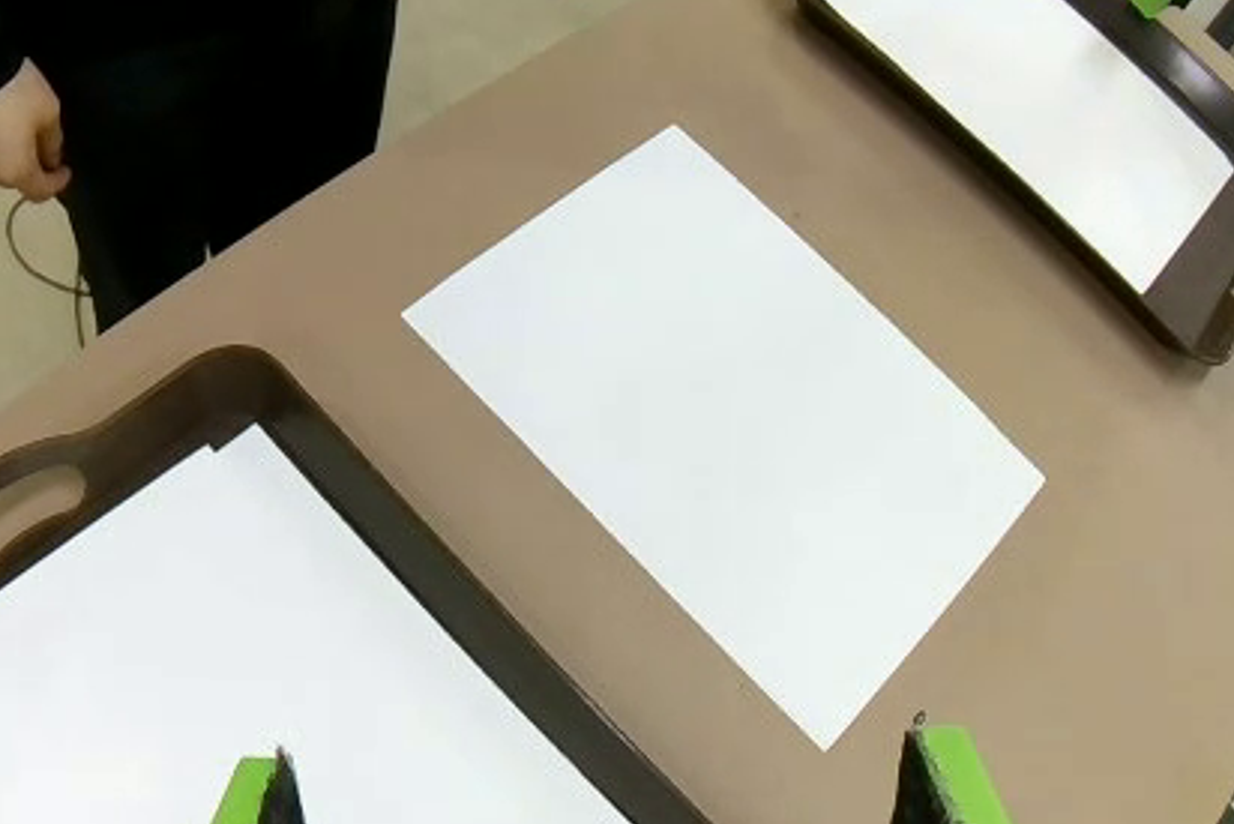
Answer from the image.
With the tray at (1199,304) as the reference, is the paper at (801,477) to its left or right in the image?
left
With respect to the picture, does the paper at (801,477) head down or up to reach the tray at (1199,304)?
up
